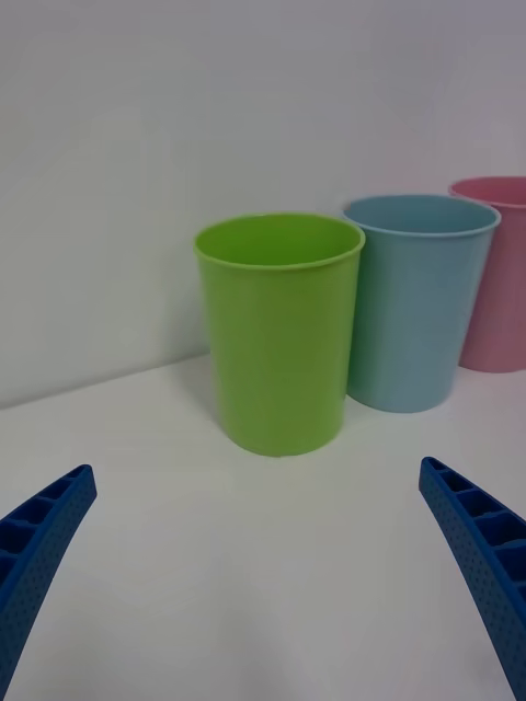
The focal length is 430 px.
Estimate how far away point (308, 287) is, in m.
0.358
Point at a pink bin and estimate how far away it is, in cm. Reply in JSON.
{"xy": [498, 330], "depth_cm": 54.6}
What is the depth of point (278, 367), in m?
0.403
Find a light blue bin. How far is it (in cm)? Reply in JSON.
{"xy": [419, 278], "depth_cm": 42.0}
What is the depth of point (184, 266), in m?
0.571
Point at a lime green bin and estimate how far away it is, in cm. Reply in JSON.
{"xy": [279, 312], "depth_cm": 36.9}
